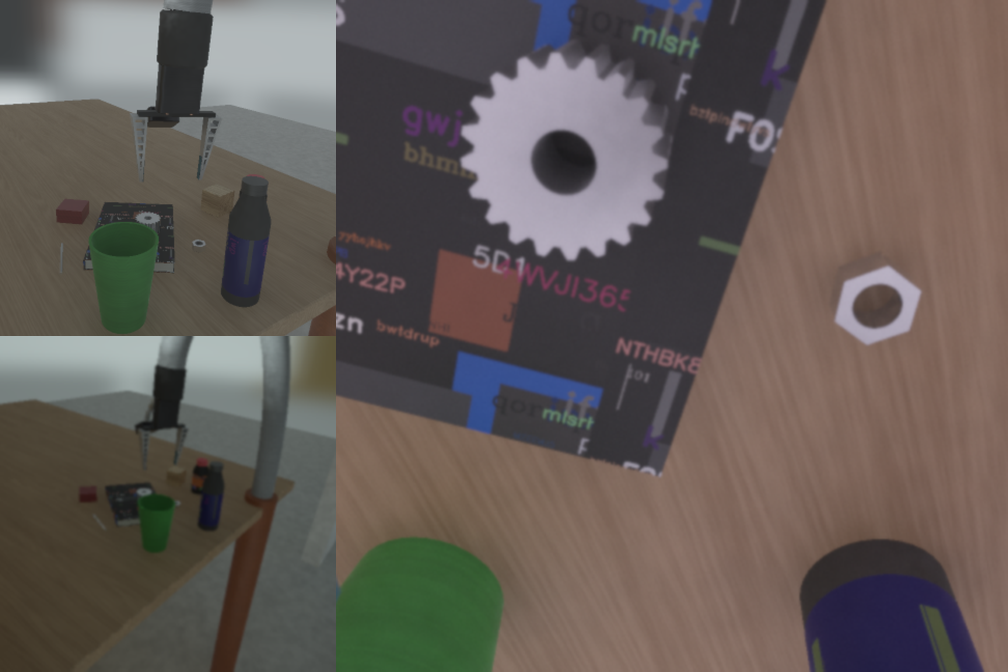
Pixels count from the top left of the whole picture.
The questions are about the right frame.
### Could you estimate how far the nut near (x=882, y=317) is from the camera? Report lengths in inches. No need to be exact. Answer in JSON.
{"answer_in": 7}

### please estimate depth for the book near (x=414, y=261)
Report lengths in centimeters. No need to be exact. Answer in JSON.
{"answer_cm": 17}

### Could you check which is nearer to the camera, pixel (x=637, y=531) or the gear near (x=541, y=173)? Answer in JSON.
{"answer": "gear near (x=541, y=173)"}

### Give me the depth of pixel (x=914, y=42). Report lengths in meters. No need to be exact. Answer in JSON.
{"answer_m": 0.16}

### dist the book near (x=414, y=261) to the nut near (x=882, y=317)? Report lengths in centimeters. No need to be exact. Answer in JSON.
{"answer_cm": 12}

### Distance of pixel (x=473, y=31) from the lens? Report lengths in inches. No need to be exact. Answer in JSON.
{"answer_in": 6}

